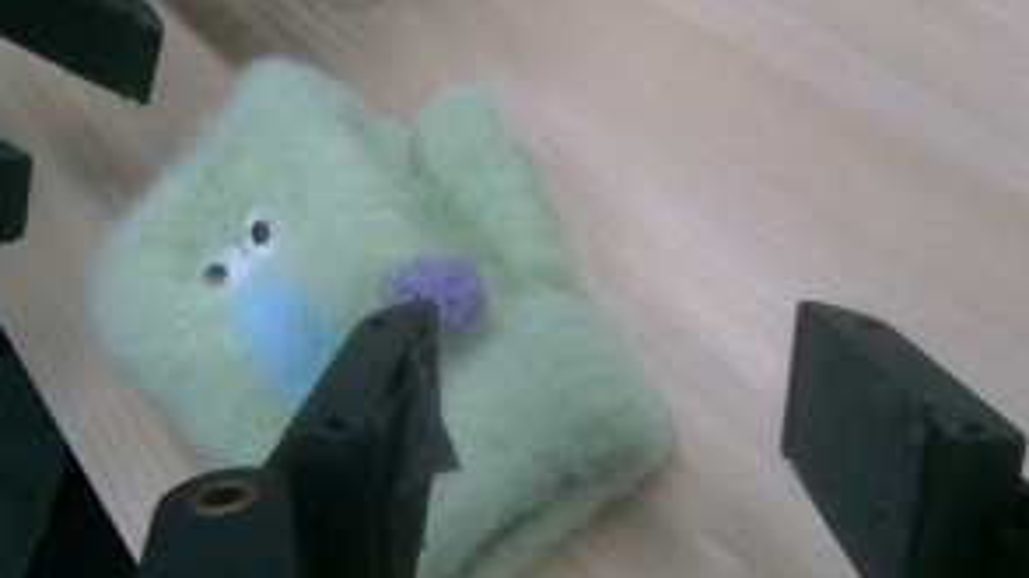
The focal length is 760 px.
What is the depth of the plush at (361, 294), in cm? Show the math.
Actual size ≈ 10.6 cm
Edges: (202, 128), (580, 523)
Size in the image = √((580 − 202)² + (523 − 128)²) = 547 px
Distance = focal length × actual size / size in the image = 760 × 10.6 / 547 = 14.7 cm
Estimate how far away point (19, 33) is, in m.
0.17
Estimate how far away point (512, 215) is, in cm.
16.4
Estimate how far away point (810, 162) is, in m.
0.17
